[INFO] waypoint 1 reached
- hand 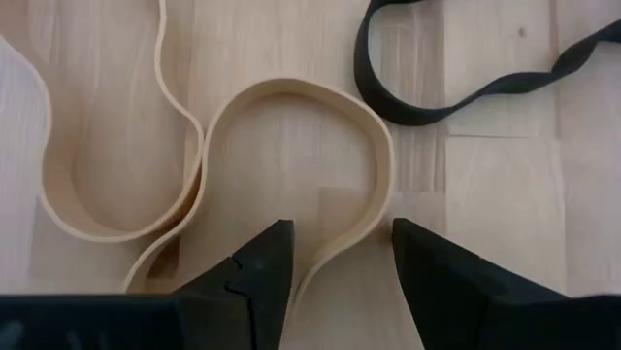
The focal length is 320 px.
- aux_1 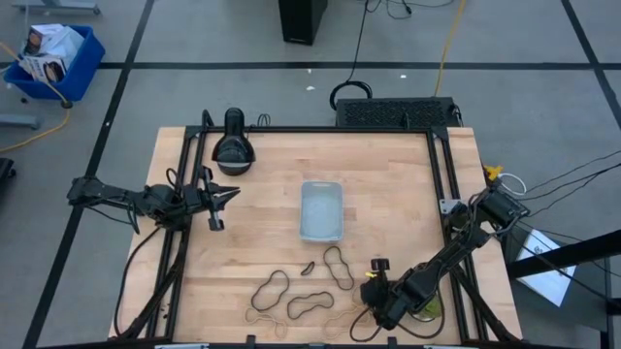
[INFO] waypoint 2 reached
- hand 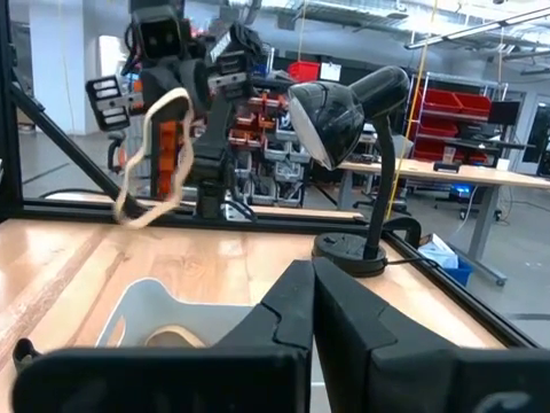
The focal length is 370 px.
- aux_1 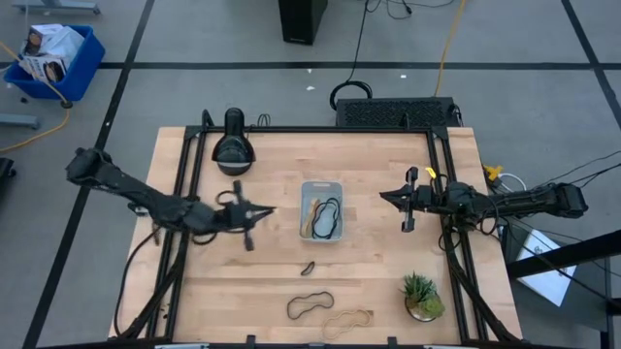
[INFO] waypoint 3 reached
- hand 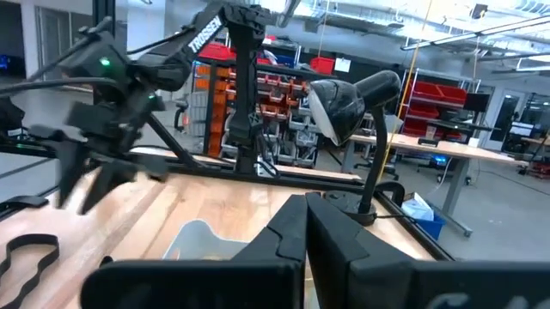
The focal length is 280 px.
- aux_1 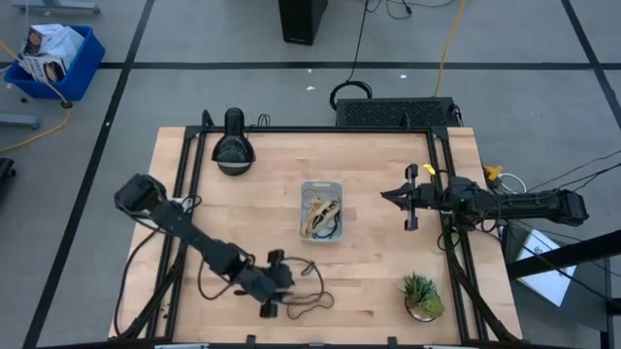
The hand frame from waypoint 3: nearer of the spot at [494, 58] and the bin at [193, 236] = The bin at [193, 236]
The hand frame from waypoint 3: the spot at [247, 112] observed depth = 665 mm
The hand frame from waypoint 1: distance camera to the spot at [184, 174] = 106 mm
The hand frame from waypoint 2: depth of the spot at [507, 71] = 4964 mm
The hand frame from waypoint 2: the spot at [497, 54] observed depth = 4956 mm
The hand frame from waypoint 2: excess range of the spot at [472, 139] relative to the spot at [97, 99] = 3297 mm
